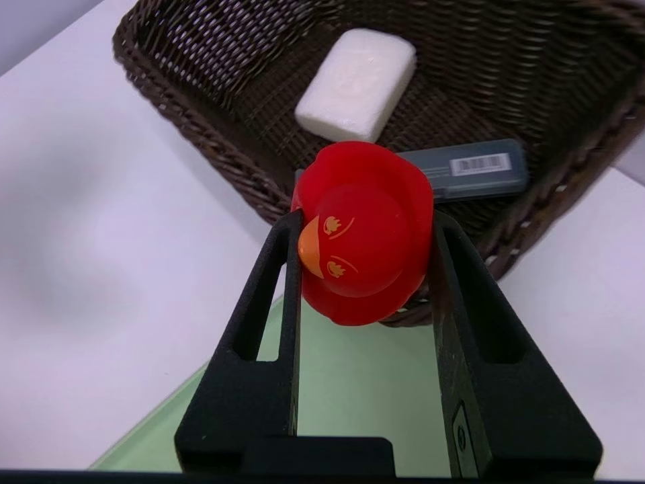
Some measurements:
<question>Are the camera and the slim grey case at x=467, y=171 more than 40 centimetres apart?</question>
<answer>No</answer>
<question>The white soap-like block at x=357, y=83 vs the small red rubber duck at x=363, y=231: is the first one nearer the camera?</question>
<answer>No</answer>
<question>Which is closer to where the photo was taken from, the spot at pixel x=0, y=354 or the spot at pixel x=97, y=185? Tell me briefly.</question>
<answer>The spot at pixel x=0, y=354 is closer.</answer>
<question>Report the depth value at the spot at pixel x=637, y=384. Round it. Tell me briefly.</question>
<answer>About 24 centimetres.</answer>
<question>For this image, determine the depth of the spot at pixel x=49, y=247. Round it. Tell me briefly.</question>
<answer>Close to 36 centimetres.</answer>
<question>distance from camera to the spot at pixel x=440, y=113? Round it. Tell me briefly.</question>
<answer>It's about 31 centimetres away.</answer>
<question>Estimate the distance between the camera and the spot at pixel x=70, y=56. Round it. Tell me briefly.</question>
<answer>The camera is 46 centimetres from the spot at pixel x=70, y=56.</answer>
